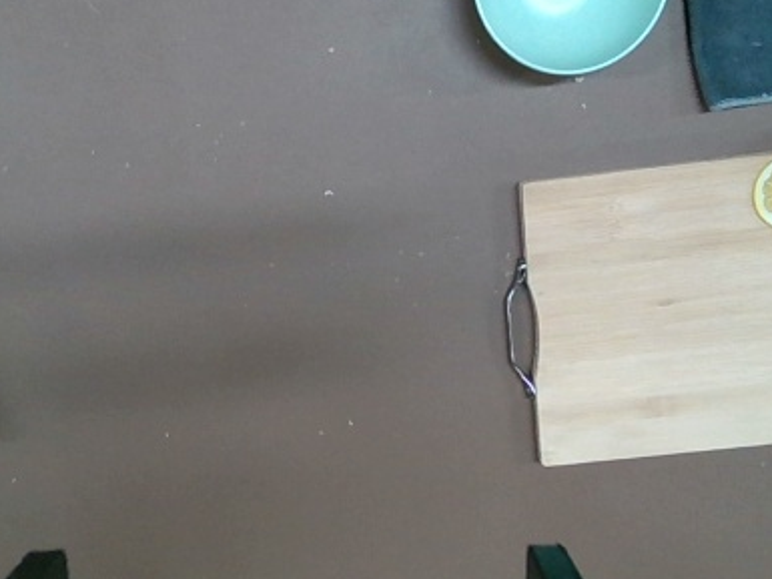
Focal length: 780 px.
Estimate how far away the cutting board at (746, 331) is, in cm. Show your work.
True span ≈ 23.7 cm
Endpoints: (731, 158), (757, 443)
Apparent span = √((757 - 731)² + (443 - 158)²) = 286 px
Distance from the camera = focal length · true span / apparent span = 780 · 23.7 / 286 = 64.6 cm
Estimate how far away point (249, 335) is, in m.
0.63
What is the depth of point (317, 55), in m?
0.58
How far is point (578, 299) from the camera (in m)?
0.61
